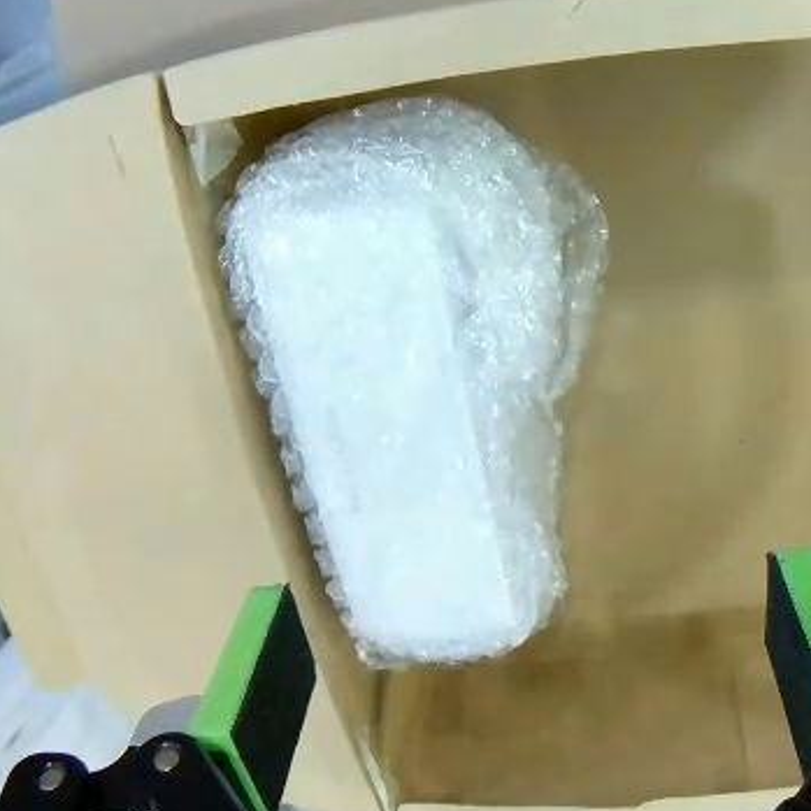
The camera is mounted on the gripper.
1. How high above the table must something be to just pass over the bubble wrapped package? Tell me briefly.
Its top is 89 millimeters up.
